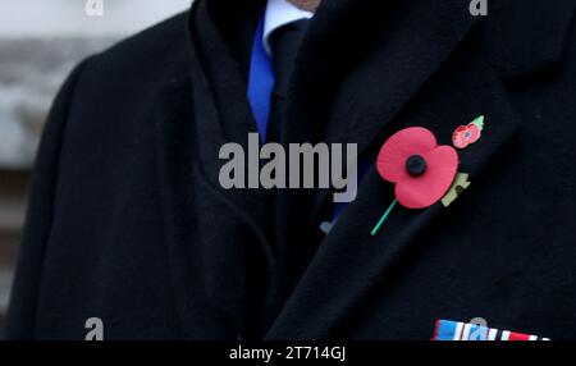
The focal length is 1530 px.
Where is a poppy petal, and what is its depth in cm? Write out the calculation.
Position in the image: (429, 179)
Opposite edges: (405, 206), (456, 152)
Apparent size = √((456 - 405)² + (206 - 152)²) = 74 px
Real size ≈ 5.4 cm
Distance = focal length × real size / apparent size = 1530 × 5.4 / 74 = 111.6 cm
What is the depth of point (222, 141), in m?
1.218
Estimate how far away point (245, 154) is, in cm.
120.5
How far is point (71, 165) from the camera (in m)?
1.365
